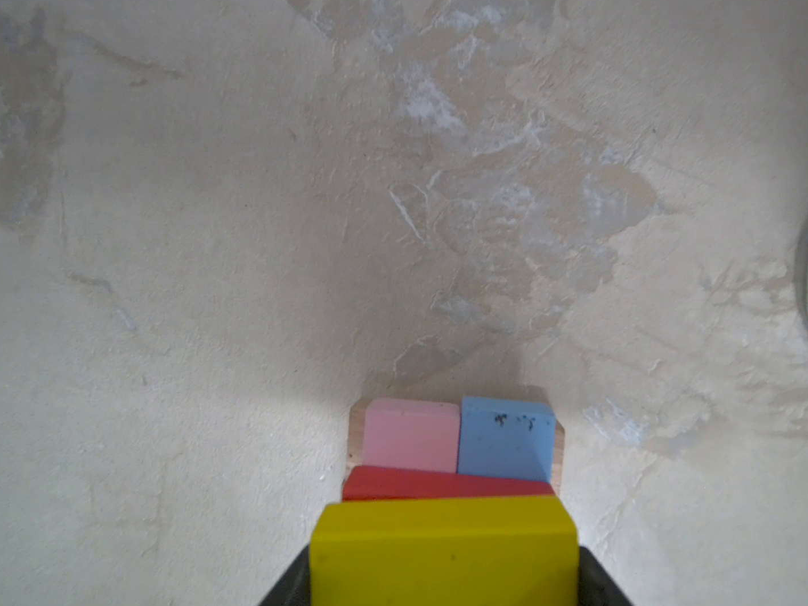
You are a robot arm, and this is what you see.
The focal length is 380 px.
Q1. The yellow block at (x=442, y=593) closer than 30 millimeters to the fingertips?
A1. yes

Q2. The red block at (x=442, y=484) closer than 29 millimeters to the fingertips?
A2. yes

